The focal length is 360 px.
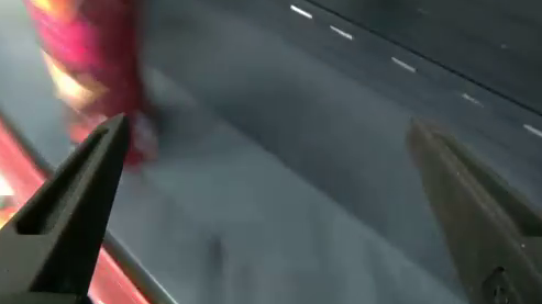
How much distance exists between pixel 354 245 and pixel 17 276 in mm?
247

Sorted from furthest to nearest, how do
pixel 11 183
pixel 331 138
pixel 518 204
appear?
pixel 331 138
pixel 11 183
pixel 518 204

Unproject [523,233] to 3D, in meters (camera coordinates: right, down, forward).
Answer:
(0.058, 0.019, 0.087)

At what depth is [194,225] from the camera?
0.268 metres

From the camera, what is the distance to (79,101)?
0.745ft

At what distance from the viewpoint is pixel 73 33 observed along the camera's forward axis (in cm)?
18.7

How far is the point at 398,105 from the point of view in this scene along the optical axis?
1.340 ft

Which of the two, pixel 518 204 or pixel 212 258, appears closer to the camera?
pixel 518 204

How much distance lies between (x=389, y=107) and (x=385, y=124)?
0.105 feet

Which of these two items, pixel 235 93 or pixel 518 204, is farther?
pixel 235 93

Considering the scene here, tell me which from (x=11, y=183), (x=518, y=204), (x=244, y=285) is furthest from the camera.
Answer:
(x=11, y=183)

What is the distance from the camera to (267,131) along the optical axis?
1.147ft

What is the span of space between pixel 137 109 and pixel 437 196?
0.696ft

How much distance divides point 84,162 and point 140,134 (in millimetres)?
186

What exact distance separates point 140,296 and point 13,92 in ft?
0.778

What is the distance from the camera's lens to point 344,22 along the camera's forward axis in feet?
1.365

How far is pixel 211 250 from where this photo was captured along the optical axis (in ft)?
0.842

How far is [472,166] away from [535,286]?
0.118 ft

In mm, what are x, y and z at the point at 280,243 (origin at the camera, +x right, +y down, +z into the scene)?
(7, 68, 270)

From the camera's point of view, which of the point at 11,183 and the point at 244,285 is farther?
the point at 11,183

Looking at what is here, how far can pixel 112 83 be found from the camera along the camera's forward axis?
0.740 ft

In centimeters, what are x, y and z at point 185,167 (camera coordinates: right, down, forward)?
(-7.3, 1.3, 30.2)

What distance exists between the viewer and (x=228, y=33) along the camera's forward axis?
0.453 meters
